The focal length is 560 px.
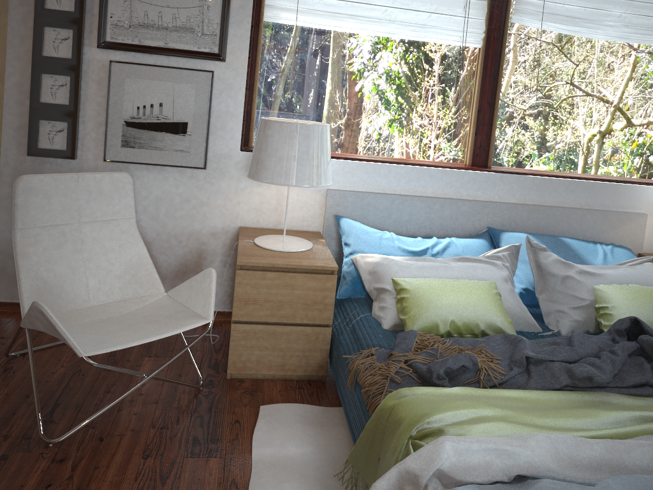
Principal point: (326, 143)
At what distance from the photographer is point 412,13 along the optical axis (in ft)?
10.0

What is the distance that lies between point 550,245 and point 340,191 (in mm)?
1143

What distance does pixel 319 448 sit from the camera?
192 centimetres

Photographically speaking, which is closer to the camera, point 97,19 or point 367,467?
point 367,467

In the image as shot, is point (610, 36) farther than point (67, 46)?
Yes

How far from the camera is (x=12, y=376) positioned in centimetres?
221

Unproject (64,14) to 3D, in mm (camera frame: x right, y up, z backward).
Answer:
(-1255, 621, -2667)

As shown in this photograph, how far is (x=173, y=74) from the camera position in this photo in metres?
2.77

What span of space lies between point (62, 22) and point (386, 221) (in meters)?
1.91

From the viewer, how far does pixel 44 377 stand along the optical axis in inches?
87.7

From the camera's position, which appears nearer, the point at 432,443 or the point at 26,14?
the point at 432,443

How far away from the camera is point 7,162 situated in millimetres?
2742

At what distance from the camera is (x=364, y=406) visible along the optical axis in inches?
72.7

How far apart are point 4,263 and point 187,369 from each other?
1144 mm

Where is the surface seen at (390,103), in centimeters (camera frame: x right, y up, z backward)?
(36, 23, -312)

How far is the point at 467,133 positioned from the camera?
3.20 meters

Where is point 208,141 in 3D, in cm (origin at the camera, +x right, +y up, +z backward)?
(-60, 1, -283)

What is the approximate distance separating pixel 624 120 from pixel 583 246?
859 millimetres

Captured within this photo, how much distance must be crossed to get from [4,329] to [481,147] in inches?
103

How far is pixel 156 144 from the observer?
280 centimetres

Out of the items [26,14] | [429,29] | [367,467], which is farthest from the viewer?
[429,29]

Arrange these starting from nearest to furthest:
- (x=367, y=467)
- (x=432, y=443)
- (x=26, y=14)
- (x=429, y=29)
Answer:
(x=432, y=443), (x=367, y=467), (x=26, y=14), (x=429, y=29)

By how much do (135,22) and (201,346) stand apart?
1594 millimetres
